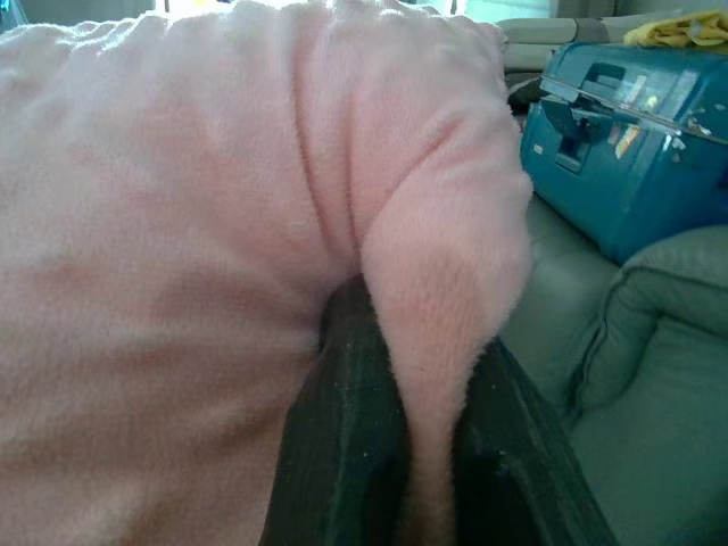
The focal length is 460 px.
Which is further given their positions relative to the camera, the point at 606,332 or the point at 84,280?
the point at 606,332

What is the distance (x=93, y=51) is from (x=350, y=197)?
7.2 cm

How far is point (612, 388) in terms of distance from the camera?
559mm

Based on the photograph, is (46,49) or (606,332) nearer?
(46,49)

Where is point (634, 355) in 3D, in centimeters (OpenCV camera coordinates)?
(30.5, 9.5, 53.0)

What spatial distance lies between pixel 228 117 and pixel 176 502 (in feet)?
0.237

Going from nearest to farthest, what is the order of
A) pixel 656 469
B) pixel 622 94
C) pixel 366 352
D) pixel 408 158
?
pixel 366 352, pixel 408 158, pixel 656 469, pixel 622 94

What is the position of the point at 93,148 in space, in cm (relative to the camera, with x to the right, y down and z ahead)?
(-5.4, -2.4, 9.0)

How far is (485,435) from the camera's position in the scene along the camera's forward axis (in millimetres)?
56

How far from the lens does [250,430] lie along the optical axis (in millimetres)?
79

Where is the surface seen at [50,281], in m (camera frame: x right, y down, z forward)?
(-0.052, 0.001, 0.075)

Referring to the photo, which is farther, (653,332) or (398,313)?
(653,332)

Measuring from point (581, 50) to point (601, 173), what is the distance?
316 millimetres

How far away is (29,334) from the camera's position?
0.233 ft

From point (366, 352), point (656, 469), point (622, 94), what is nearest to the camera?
point (366, 352)

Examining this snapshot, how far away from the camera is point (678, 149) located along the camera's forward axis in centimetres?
54.3

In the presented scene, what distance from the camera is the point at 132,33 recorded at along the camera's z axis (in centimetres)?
11.0

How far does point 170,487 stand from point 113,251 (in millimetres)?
40

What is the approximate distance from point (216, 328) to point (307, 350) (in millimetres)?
17

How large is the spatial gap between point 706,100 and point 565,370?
354mm

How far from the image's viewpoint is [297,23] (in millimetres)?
114

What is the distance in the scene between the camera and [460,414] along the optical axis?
0.060 m

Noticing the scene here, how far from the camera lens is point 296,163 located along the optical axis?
0.316 feet
